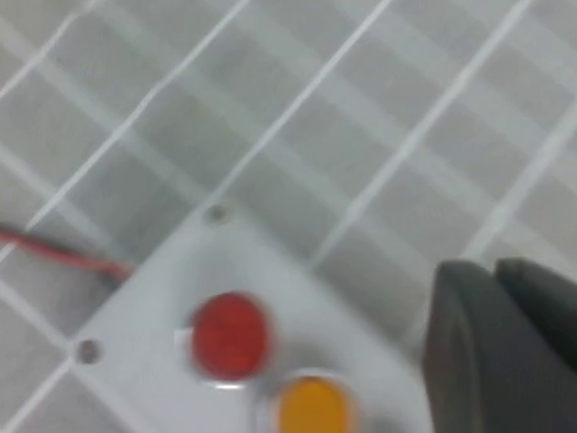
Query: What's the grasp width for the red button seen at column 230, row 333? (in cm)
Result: Around 2 cm across.
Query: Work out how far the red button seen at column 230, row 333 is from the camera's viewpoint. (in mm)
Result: 234 mm or so.
